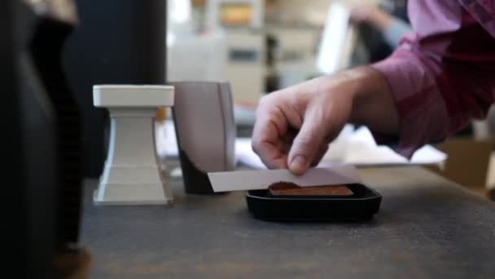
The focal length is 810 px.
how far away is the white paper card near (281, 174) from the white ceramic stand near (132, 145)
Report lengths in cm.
15.1 cm
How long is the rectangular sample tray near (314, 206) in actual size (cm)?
11.9 cm
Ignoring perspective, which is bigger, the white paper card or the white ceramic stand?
the white paper card
